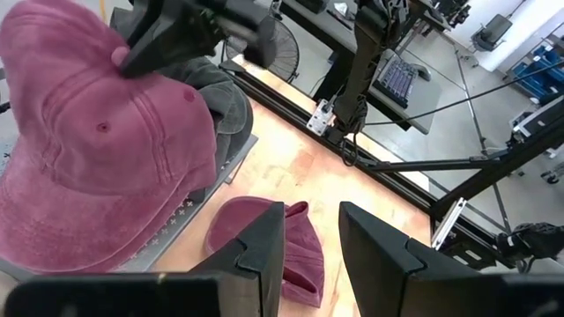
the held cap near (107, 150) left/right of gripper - Left
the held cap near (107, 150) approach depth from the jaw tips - 11.4 cm
